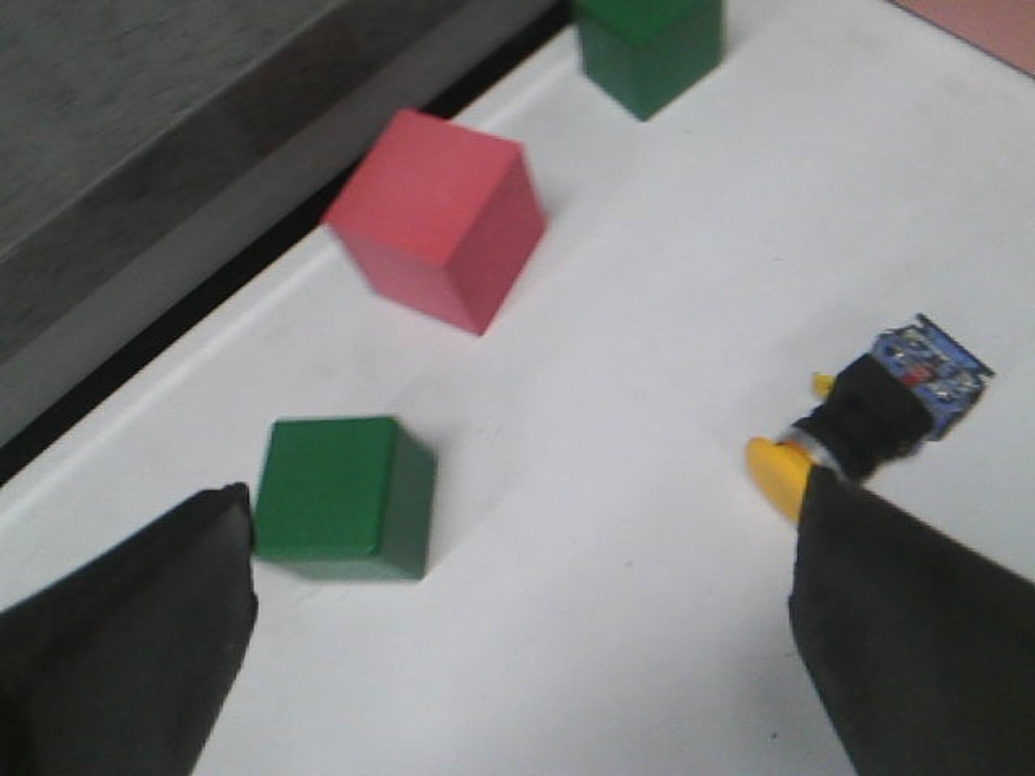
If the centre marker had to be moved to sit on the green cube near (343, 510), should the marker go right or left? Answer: left
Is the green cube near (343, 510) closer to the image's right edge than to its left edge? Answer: no
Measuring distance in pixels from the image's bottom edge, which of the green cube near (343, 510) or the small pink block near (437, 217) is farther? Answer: the small pink block
